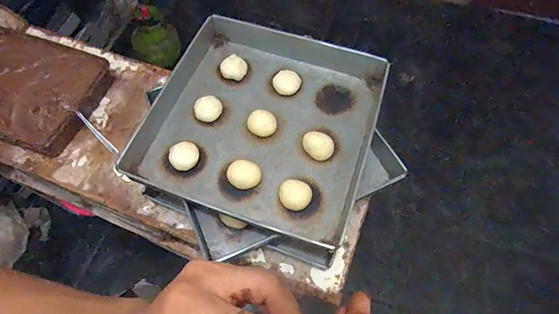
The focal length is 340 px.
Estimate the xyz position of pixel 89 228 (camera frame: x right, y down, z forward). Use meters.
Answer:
(-0.897, 0.340, 1.562)

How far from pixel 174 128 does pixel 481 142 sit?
167.5 centimetres

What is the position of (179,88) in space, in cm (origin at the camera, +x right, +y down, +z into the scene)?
(-21.9, -14.9, 73.4)

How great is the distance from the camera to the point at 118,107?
0.872 m

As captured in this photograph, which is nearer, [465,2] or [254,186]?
[254,186]

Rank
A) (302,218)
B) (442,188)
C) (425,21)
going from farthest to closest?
(425,21) > (442,188) > (302,218)

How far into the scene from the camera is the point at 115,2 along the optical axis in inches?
65.78

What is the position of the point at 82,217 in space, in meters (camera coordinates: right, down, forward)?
(-0.921, 0.284, 1.544)

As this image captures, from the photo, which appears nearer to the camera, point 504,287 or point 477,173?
point 504,287

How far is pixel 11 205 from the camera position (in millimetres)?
1451

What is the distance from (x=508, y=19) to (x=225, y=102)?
204.3 cm

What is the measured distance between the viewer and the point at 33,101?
84.1cm

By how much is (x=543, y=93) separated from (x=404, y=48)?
0.781m

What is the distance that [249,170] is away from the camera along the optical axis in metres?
0.627

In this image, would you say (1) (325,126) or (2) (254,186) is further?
(1) (325,126)

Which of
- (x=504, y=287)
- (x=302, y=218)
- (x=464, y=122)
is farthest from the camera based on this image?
(x=464, y=122)

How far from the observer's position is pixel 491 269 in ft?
4.692

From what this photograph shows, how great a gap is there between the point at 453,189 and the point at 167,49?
64.70 inches

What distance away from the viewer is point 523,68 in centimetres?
196.4

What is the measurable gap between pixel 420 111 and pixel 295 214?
1.583 meters

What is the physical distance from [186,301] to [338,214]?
439 millimetres

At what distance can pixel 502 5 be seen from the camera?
6.609 ft

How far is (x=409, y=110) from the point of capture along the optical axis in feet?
6.503
